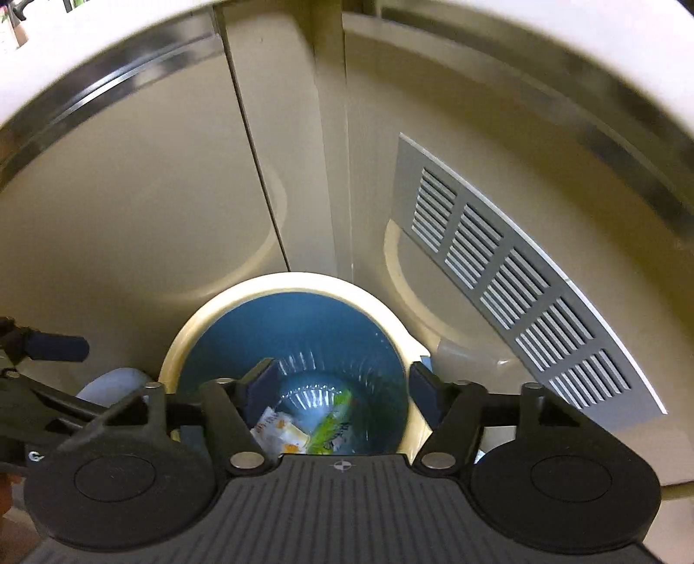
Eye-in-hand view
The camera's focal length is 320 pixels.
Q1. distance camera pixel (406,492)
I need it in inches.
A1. 1.8 inches.

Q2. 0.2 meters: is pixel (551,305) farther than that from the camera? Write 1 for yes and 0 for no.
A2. 0

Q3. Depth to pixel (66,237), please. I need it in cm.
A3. 17.4 centimeters.

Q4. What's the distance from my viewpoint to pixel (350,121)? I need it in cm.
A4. 23.1 centimeters.

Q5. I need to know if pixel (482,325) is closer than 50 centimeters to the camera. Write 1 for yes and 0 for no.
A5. 1

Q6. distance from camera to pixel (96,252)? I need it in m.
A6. 0.204 meters.

